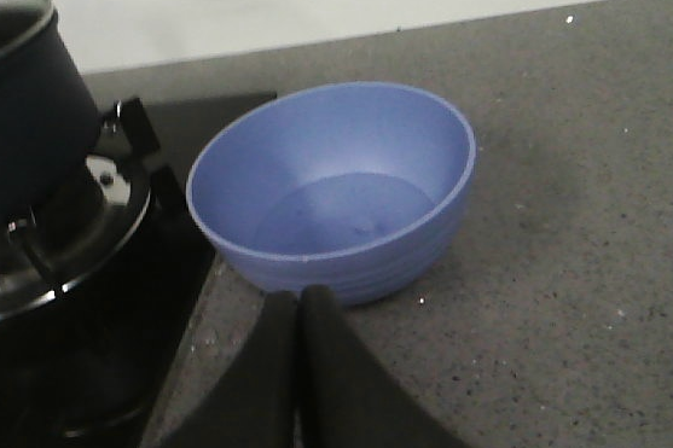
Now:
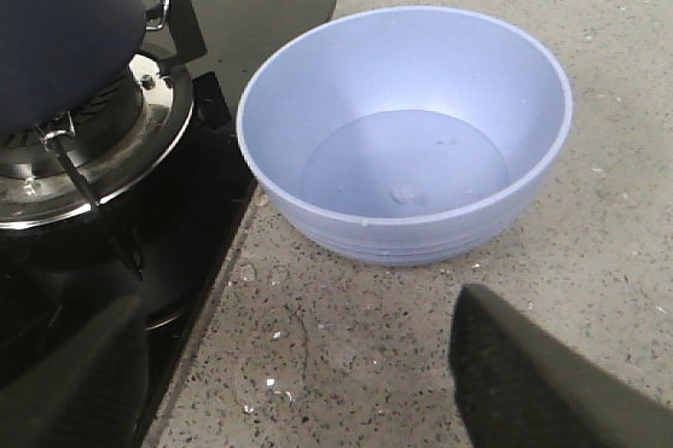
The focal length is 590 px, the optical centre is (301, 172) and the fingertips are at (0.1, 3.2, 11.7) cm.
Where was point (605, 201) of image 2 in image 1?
[529, 231]
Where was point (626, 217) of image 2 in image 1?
[549, 242]
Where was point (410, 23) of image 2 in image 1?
[335, 98]
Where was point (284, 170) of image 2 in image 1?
[237, 236]
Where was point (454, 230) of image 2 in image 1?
[387, 257]
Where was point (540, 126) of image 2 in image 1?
[457, 169]
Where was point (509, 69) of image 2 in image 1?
[424, 126]
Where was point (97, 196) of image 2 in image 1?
[60, 282]
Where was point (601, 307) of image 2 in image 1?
[535, 322]
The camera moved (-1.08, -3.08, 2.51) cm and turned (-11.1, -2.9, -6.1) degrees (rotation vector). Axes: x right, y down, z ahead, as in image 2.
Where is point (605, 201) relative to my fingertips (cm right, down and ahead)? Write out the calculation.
Same point in image 1: (529, 231)
Lens distortion: small
Corrected for the turn = (529, 231) rotated by (11.1, 2.9, 6.1) degrees = (561, 143)
Parallax in y = 143 - 201 = -58 px
Pixels from centre = 143 - 172 = -29 px
Depth = (focal length * move down - pixels from centre * move ahead) / parallax = (590 * (-3.08) - (-29) * 2.51) / (-58) = (-1817.2 - (-72.79)) / (-58) = -1744.41 / (-58) = 30.1 cm
Right of the camera ≈ 15.3 cm
Down from the camera ≈ 1.5 cm
Offset = (right, down, depth) - fingertips = (15.3, 1.5, 30.1) - (0.1, 3.2, 11.7) = (15.2, -1.7, 18.4) cm
Would the fingertips close on that exact spot? no
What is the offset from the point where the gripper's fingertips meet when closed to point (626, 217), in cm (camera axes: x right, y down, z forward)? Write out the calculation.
Same point in image 1: (549, 242)
Lens distortion: small
Corrected for the turn = (549, 242) rotated by (11.1, 2.9, 6.1) degrees = (580, 156)
Parallax in y = 156 - 217 = -61 px
Pixels from centre = 156 - 172 = -16 px
Depth = (focal length * move down - pixels from centre * move ahead) / parallax = (590 * (-3.08) - (-16) * 2.51) / (-61) = (-1817.2 - (-40.16)) / (-61) = -1777.04 / (-61) = 29.1 cm
Right of the camera ≈ 15.8 cm
Down from the camera ≈ 2.2 cm
Offset = (right, down, depth) - fingertips = (15.8, 2.2, 29.1) - (0.1, 3.2, 11.7) = (15.7, -1.0, 17.4) cm
Would the fingertips close on that exact spot? no
